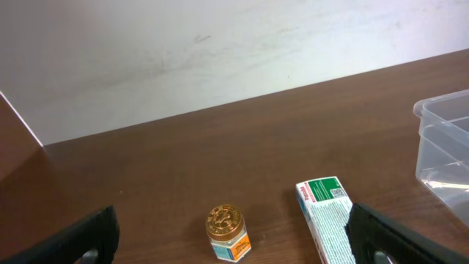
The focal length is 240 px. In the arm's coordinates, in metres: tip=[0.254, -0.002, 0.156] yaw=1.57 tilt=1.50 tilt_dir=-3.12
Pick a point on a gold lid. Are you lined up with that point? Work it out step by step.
Gold lid: at (225, 219)
Going straight down, the gripper lands: below the picture
Gap right in the picture ≈ -0.035 m
Gap up in the picture ≈ 0.099 m
Picture right, in the arm's axes = (cos(yaw), sin(yaw)) = (cos(1.57), sin(1.57)) = (0.001, 1.000)
Picture up, in the arm's axes = (-sin(yaw), cos(yaw)) = (-1.000, 0.001)
Move = gap right · picture right + gap up · picture up = -0.035 · (0.001, 1.000) + 0.099 · (-1.000, 0.001) = (-0.099, -0.035) m
New position = tip + move = (0.254, -0.002) + (-0.099, -0.035) = (0.155, -0.037) m
Distance to move = √((-0.099)² + (-0.035)²) = 0.105 m
Lined up (within 0.02 m)? 0.105 ≥ 0.02, so no
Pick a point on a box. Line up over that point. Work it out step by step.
Box: at (325, 202)
Going straight down, the gripper lands: below the picture
Gap right in the picture ≈ 0.071 m
Gap up in the picture ≈ 0.124 m
Picture right, in the arm's axes = (cos(yaw), sin(yaw)) = (cos(1.57), sin(1.57)) = (0.001, 1.000)
Picture up, in the arm's axes = (-sin(yaw), cos(yaw)) = (-1.000, 0.001)
Move = gap right · picture right + gap up · picture up = 0.071 · (0.001, 1.000) + 0.124 · (-1.000, 0.001) = (-0.124, 0.071) m
New position = tip + move = (0.254, -0.002) + (-0.124, 0.071) = (0.130, 0.069) m
Distance to move = √((-0.124)² + 0.071²) = 0.143 m
Lined up to begin with (within 0.02 m)? 0.143 ≥ 0.02, so no
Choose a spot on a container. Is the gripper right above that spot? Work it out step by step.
Container: at (442, 111)
Going straight down, the gripper lands: below the picture
Gap right in the picture ≈ 0.214 m
Gap up in the picture ≈ 0.171 m
Picture right, in the arm's axes = (cos(yaw), sin(yaw)) = (cos(1.57), sin(1.57)) = (0.001, 1.000)
Picture up, in the arm's axes = (-sin(yaw), cos(yaw)) = (-1.000, 0.001)
Move = gap right · picture right + gap up · picture up = 0.214 · (0.001, 1.000) + 0.171 · (-1.000, 0.001) = (-0.171, 0.214) m
New position = tip + move = (0.254, -0.002) + (-0.171, 0.214) = (0.083, 0.212) m
Distance to move = √((-0.171)² + 0.214²) = 0.274 m
Lined up (within 0.02 m)? 0.274 ≥ 0.02, so no
